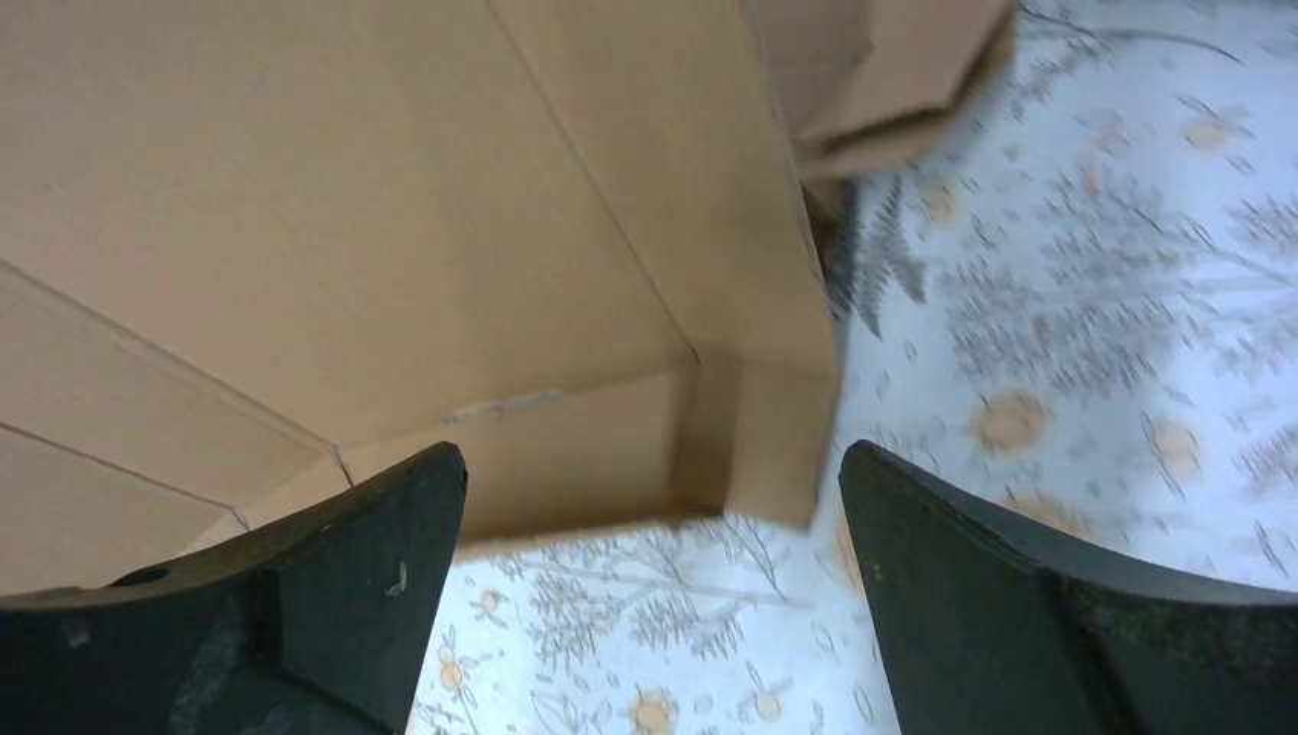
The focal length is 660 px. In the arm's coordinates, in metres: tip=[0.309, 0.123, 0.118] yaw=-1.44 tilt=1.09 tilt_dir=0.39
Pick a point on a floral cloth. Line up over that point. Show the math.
Floral cloth: at (1066, 274)
Where the gripper would land: (786, 464)
Offset right in the picture ≈ 0.096 m
Offset up in the picture ≈ 0.061 m
Picture right, in the arm's axes = (cos(yaw), sin(yaw)) = (cos(-1.44), sin(-1.44)) = (0.130, -0.991)
Picture up, in the arm's axes = (-sin(yaw), cos(yaw)) = (0.991, 0.130)
Move = offset right × picture right + offset up × picture up = 0.096 × (0.130, -0.991) + 0.061 × (0.991, 0.130) = (0.073, -0.087) m
New position = tip + move = (0.309, 0.123) + (0.073, -0.087) = (0.382, 0.036) m
Distance to move = √(0.073² + (-0.087)²) = 0.114 m
Already lined up (within 0.02 m)? 0.114 ≥ 0.02, so no
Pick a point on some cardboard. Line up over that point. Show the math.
Cardboard: at (398, 225)
Where the gripper would land: (786, 464)
Offset right in the picture ≈ -0.076 m
Offset up in the picture ≈ 0.065 m
Picture right, in the arm's axes = (cos(yaw), sin(yaw)) = (cos(-1.44), sin(-1.44)) = (0.130, -0.991)
Picture up, in the arm's axes = (-sin(yaw), cos(yaw)) = (0.991, 0.130)
Move = offset right × picture right + offset up × picture up = -0.076 × (0.130, -0.991) + 0.065 × (0.991, 0.130) = (0.055, 0.084) m
New position = tip + move = (0.309, 0.123) + (0.055, 0.084) = (0.364, 0.207) m
Distance to move = √(0.055² + 0.084²) = 0.100 m
Already lined up (within 0.02 m)? 0.100 ≥ 0.02, so no
